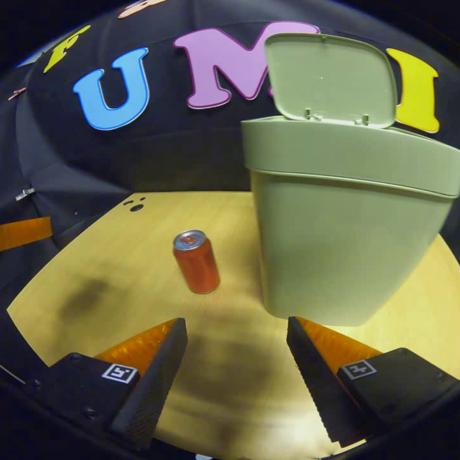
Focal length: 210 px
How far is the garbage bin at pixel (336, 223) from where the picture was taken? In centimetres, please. 15.1
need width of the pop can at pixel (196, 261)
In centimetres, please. 5.8
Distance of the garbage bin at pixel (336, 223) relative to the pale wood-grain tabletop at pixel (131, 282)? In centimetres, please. 40.1
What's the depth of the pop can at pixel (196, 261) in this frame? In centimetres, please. 30.0
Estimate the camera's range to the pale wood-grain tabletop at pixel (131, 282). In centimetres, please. 39.0
